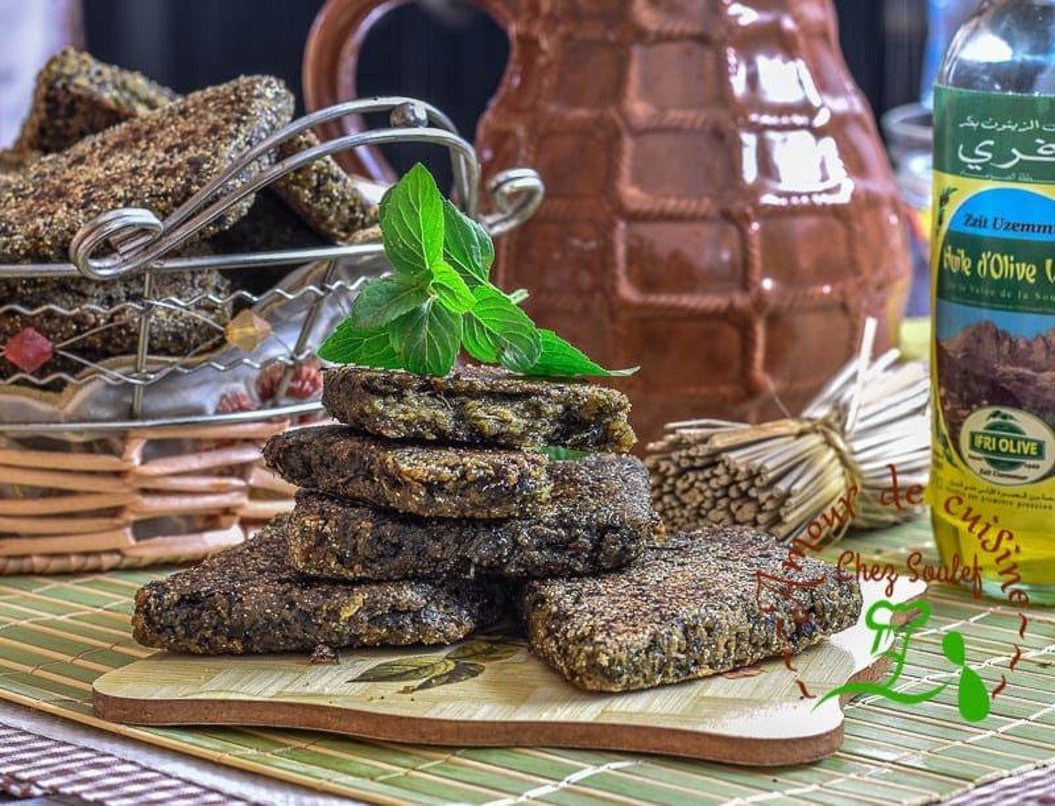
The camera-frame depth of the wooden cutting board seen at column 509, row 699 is 56.3 centimeters.
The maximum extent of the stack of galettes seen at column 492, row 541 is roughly 16.9 centimeters.
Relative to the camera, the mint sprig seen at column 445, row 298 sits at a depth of 59.9 centimeters.
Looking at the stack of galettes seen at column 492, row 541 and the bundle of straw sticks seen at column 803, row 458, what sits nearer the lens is the stack of galettes.
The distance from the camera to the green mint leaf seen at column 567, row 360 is 61.2 centimeters.
